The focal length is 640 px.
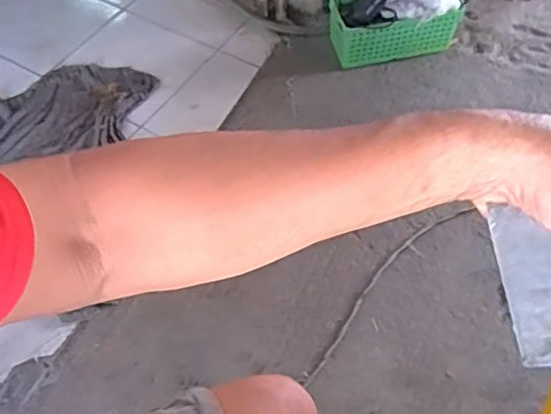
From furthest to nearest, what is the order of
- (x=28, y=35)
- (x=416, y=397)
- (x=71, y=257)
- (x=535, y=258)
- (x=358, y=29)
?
(x=28, y=35), (x=358, y=29), (x=416, y=397), (x=535, y=258), (x=71, y=257)

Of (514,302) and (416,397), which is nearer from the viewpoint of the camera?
(514,302)

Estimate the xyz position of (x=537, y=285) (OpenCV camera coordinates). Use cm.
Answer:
(15.6, 4.8, 39.3)

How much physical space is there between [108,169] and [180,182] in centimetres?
3.8

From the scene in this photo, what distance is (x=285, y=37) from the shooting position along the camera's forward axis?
65.30 inches

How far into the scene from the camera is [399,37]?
155.0 cm

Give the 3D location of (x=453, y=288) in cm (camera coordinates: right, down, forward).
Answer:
(33.1, 15.4, 121.3)

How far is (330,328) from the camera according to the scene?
3.718 ft

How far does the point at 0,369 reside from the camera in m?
1.08

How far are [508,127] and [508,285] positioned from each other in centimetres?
9.8

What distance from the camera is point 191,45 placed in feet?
5.38

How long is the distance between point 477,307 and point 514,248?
84.5 centimetres

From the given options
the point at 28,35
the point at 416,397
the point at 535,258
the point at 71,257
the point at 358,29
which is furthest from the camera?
the point at 28,35

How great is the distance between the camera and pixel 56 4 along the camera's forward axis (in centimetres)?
175.8

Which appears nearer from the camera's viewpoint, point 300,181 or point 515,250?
point 300,181

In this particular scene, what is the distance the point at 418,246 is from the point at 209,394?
799 mm

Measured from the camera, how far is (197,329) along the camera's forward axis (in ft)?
3.70

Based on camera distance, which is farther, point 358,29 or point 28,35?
point 28,35

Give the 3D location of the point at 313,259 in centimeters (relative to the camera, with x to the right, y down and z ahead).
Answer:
(7.1, 10.1, 121.8)

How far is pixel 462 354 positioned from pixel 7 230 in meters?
0.98

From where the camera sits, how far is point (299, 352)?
1104mm

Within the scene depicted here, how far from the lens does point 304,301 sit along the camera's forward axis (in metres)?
1.17

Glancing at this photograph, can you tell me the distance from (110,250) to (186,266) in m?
0.04
